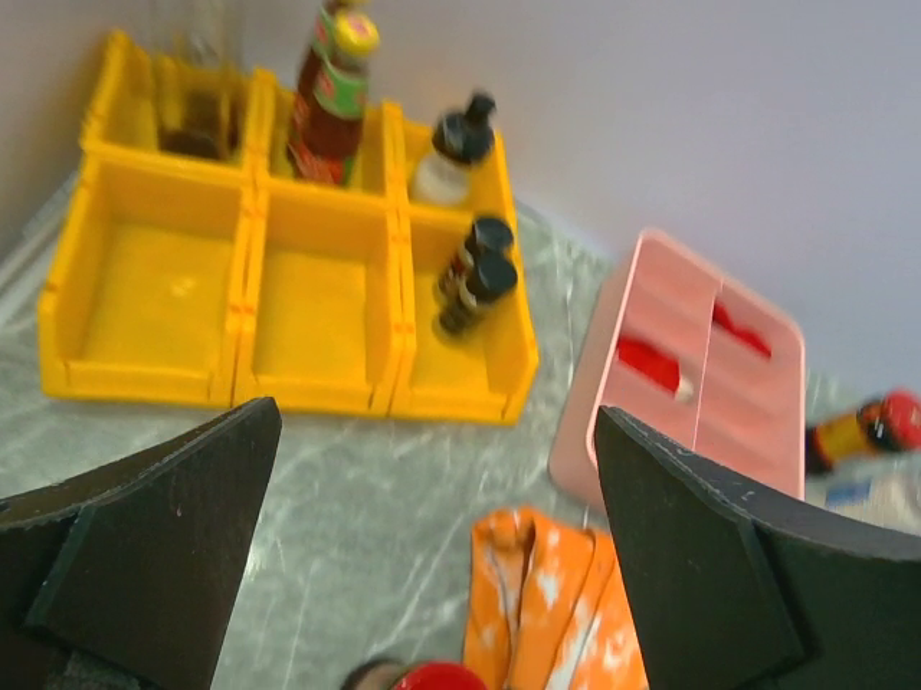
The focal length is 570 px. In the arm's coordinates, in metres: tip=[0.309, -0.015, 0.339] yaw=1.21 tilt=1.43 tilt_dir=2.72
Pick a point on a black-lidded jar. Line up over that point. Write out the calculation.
Black-lidded jar: pixel (491, 281)
Where the gripper would land: (269, 581)
Error right in the picture ≈ 0.123 m
Error up in the picture ≈ 0.228 m
Picture right, in the arm's axes = (cos(yaw), sin(yaw)) = (cos(1.21), sin(1.21)) = (0.353, 0.936)
Picture up, in the arm's axes = (-sin(yaw), cos(yaw)) = (-0.936, 0.353)
Move = error right × picture right + error up × picture up = 0.123 × (0.353, 0.936) + 0.228 × (-0.936, 0.353) = (-0.170, 0.196) m
Goal = tip + move = (0.309, -0.015) + (-0.170, 0.196) = (0.139, 0.181) m
Length of the move = √((-0.170)² + 0.196²) = 0.259 m
Lined up before moving (within 0.02 m)? 0.259 ≥ 0.02, so no
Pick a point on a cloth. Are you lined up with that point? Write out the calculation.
Cloth: pixel (549, 621)
Where the gripper would land: (269, 581)
Error right in the picture ≈ 0.201 m
Error up in the picture ≈ -0.020 m
Picture right, in the arm's axes = (cos(yaw), sin(yaw)) = (cos(1.21), sin(1.21)) = (0.353, 0.936)
Picture up, in the arm's axes = (-sin(yaw), cos(yaw)) = (-0.936, 0.353)
Move = error right × picture right + error up × picture up = 0.201 × (0.353, 0.936) + (-0.020) × (-0.936, 0.353) = (0.090, 0.181) m
Goal = tip + move = (0.309, -0.015) + (0.090, 0.181) = (0.399, 0.166) m
Length of the move = √(0.090² + 0.181²) = 0.202 m
Lined up (within 0.02 m)? 0.202 ≥ 0.02, so no
